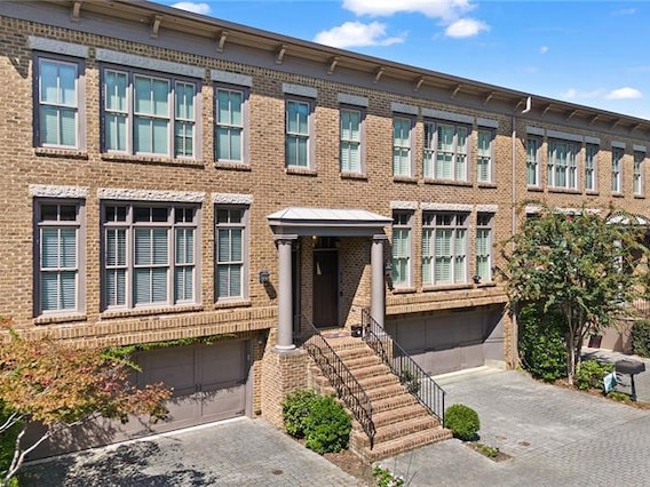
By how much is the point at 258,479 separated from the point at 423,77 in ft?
37.9

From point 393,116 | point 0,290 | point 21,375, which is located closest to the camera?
point 21,375

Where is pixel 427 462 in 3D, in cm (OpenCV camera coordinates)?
(202, 432, 1085)

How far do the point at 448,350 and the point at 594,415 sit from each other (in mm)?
4918

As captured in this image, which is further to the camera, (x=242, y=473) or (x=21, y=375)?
(x=242, y=473)

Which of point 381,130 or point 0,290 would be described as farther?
point 381,130

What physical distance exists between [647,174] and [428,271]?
1299 cm

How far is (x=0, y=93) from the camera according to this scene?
1017 centimetres

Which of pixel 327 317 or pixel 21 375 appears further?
pixel 327 317

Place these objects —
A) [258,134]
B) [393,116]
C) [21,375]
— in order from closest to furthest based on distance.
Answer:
[21,375] < [258,134] < [393,116]

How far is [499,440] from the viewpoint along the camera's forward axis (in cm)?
1209

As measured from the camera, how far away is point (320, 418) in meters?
11.5

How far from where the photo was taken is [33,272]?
10.6 metres

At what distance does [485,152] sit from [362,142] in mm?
5117

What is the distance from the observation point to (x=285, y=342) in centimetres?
1299

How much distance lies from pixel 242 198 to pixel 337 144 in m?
3.19

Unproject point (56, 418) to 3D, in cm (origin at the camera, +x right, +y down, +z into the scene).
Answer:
(-364, 239, 752)

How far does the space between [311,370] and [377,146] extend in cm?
643

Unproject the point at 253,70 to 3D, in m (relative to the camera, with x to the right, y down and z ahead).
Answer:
(-1.70, -4.13, 13.14)

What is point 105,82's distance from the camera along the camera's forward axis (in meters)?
11.3

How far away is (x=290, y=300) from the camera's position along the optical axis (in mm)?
13080

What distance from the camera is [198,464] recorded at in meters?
10.7

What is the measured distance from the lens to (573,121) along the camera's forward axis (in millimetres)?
20279
